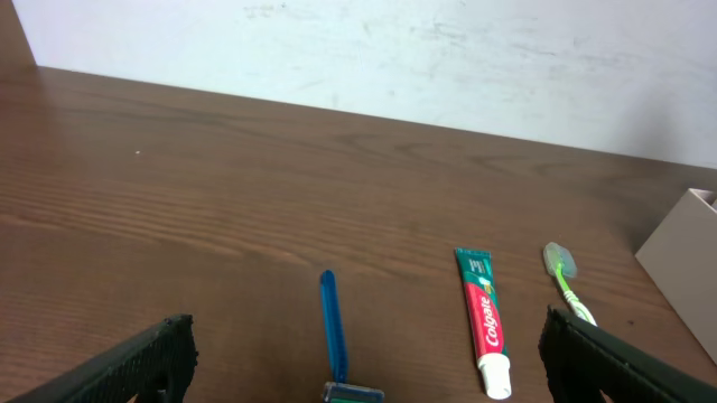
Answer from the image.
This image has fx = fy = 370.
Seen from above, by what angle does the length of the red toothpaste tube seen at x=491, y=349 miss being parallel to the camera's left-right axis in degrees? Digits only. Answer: 86
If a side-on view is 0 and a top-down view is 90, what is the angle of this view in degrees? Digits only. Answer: 36
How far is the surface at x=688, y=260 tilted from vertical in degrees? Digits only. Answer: 4
